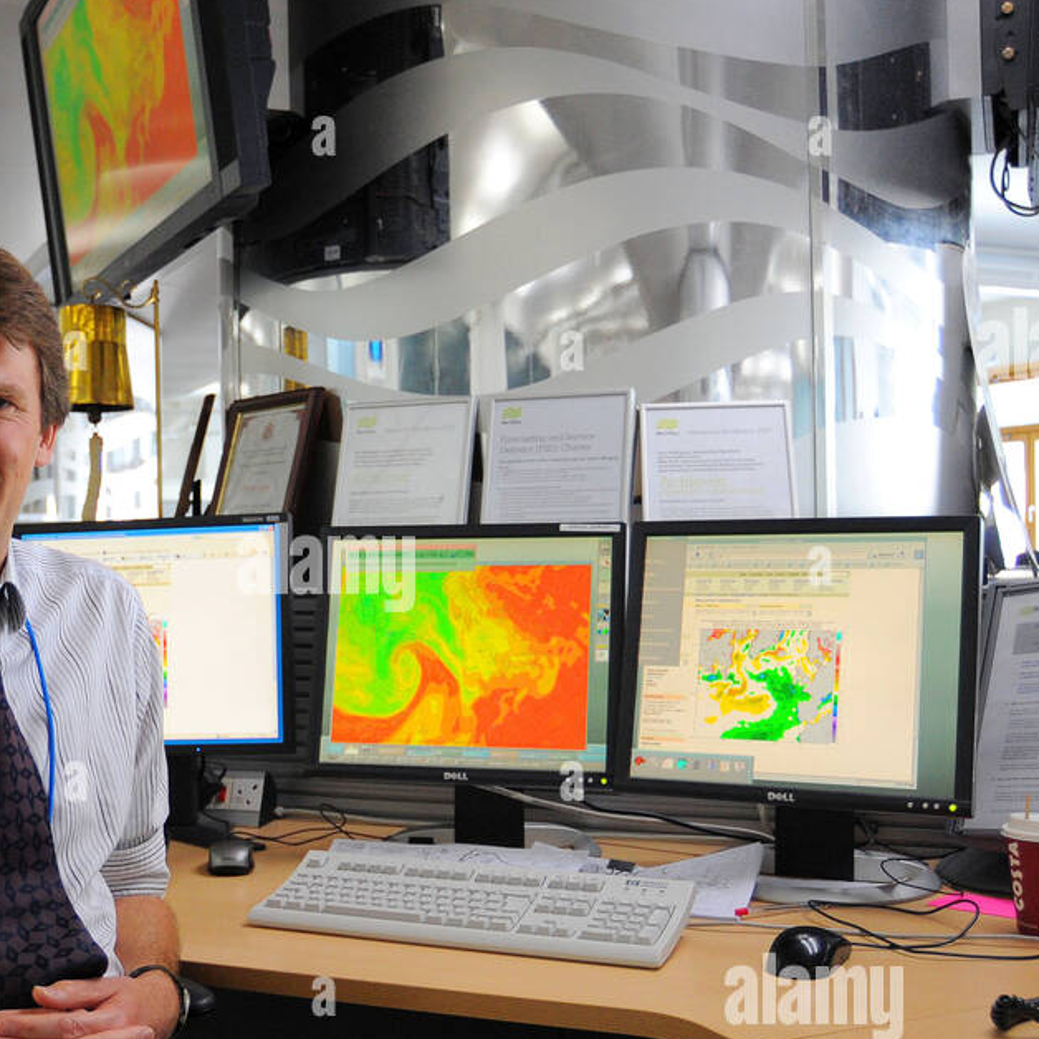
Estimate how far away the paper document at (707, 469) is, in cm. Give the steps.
Opposite edges: (640, 461), (793, 461)
Physical size ≈ 25.4 cm
Size in pixels = 793 − 640 = 153 px
Focal length ≈ 1340 px
Distance from the camera = focal length × physical size ÷ size in pixels = 1340 × 25.4 ÷ 153 = 222.5 cm
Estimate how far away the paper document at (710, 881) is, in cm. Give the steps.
Opposite edges: (640, 875), (765, 845)
Physical size ≈ 16.3 cm
Size in pixels = √((765 − 640)² + (875 − 845)²) = 129 px
Distance from the camera = focal length × physical size ÷ size in pixels = 1340 × 16.3 ÷ 129 = 169.3 cm
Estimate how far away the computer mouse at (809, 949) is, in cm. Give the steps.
Opposite edges: (769, 949), (848, 951)
Physical size ≈ 8.1 cm
Size in pixels = √((848 − 769)² + (951 − 949)²) = 79 px
Distance from the camera = focal length × physical size ÷ size in pixels = 1340 × 8.1 ÷ 79 = 137.4 cm
